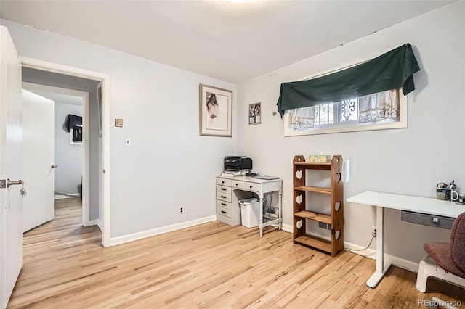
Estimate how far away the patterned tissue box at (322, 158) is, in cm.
263.4
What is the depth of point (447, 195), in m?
1.856
